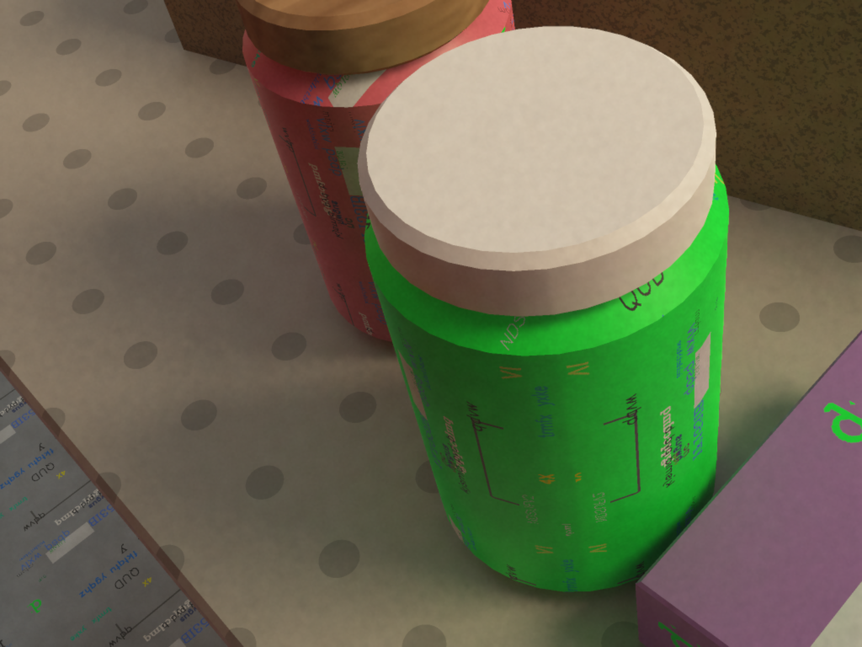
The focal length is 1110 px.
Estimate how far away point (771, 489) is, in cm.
23.2
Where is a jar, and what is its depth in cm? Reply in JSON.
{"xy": [555, 294], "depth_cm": 17.6}
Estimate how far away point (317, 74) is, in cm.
24.2
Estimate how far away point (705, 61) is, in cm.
29.5
